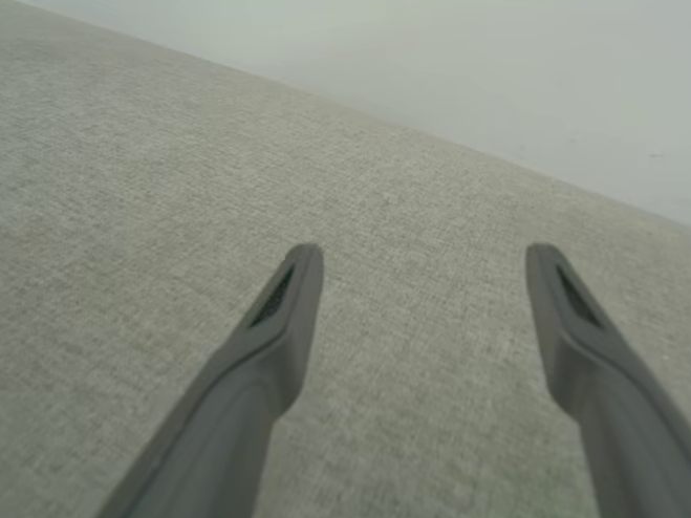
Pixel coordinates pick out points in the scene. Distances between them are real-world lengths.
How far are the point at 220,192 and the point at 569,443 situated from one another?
14.1 centimetres

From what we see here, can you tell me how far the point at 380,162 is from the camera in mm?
239

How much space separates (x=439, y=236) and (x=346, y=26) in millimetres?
361

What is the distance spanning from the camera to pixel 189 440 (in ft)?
0.236

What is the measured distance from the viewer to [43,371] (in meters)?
0.124

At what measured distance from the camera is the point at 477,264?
0.579 feet

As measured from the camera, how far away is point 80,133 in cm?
21.6

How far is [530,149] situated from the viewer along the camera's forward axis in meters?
0.445

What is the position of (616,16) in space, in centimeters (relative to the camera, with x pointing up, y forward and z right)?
(19.0, 36.3, 21.0)

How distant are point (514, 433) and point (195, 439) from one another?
0.263ft

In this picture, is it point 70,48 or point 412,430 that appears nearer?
point 412,430

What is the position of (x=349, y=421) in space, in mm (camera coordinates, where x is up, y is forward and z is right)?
(-37, 120, 1)

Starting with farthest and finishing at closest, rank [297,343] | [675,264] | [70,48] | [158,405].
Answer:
[70,48] → [675,264] → [158,405] → [297,343]

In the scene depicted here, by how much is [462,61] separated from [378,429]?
0.397m

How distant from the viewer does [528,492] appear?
110 millimetres

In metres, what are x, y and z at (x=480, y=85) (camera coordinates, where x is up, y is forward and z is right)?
(0.157, 0.440, 0.121)

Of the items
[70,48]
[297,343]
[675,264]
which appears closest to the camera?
[297,343]

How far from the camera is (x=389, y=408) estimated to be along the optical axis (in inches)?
4.88

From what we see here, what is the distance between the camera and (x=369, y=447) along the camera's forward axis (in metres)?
0.116

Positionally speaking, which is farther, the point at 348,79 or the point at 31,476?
the point at 348,79

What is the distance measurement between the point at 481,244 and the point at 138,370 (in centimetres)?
12.0

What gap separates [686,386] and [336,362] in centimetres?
10.3

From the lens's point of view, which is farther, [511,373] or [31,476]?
[511,373]
